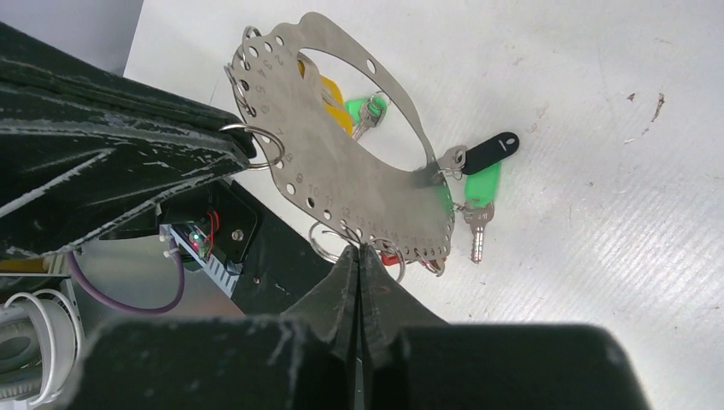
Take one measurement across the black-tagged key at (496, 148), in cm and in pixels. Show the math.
Real size ≈ 4.3 cm
Edge pixels: (464, 165), (518, 138)
Apparent size = √((518 - 464)² + (165 - 138)²) = 60 px
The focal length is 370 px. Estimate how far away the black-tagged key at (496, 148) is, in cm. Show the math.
Depth = focal length × real size / apparent size = 370 × 4.3 / 60 = 26.5 cm
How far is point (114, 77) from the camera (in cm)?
10.0
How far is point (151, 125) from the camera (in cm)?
9.8
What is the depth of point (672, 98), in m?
0.227
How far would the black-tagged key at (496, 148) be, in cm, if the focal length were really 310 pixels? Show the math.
Depth = focal length × real size / apparent size = 310 × 4.3 / 60 = 22.2 cm
